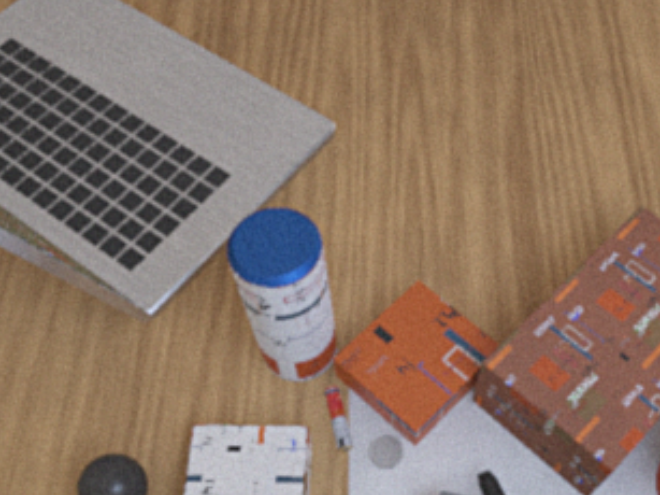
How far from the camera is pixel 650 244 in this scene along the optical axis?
469 millimetres

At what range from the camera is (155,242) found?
559 millimetres

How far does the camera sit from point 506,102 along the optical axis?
0.633 metres

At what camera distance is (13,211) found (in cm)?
58.5

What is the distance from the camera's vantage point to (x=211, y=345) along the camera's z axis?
0.521m

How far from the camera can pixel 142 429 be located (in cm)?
48.8

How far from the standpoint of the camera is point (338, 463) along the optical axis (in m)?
0.464

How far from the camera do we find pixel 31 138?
62.6cm

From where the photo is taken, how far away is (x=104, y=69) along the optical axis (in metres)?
0.667
